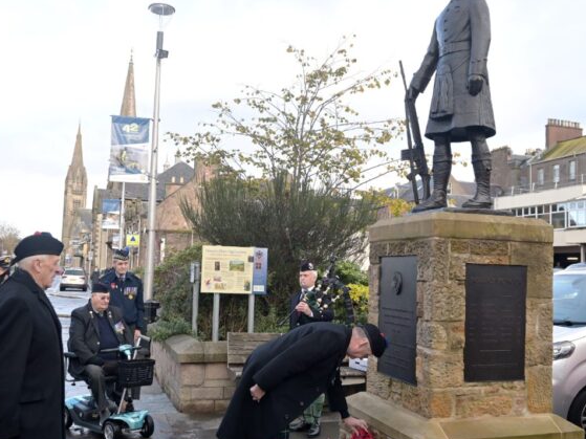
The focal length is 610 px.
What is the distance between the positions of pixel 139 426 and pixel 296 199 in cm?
563

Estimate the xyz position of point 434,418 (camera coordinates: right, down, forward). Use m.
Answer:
(1.00, 1.40, 4.30)

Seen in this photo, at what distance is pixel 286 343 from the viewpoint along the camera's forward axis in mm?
4209

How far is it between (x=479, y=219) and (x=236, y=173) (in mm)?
10159

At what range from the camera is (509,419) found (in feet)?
14.8

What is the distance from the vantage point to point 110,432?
6.20m

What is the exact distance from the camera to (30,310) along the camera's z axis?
3412 mm

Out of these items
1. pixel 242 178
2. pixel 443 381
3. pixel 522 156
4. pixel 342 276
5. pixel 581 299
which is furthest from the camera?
pixel 522 156

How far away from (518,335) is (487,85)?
6.55 feet

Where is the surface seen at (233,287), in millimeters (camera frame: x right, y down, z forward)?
(-853, 972, 8681)

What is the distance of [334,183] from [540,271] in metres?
9.08

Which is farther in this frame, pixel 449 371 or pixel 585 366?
pixel 585 366

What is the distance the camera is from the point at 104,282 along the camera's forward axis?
752cm

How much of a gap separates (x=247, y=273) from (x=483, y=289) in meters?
4.73

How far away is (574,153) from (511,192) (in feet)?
26.3

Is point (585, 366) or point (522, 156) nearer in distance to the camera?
point (585, 366)

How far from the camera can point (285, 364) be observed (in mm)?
3989

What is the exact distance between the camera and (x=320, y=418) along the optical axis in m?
7.49

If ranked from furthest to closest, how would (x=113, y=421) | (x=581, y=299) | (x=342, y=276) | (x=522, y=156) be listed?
(x=522, y=156) > (x=342, y=276) > (x=581, y=299) > (x=113, y=421)

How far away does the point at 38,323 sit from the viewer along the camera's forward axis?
3449 millimetres

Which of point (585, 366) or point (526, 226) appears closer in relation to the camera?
point (526, 226)

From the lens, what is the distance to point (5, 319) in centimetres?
333

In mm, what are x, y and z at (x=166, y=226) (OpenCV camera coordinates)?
(-10819, 632, 51905)
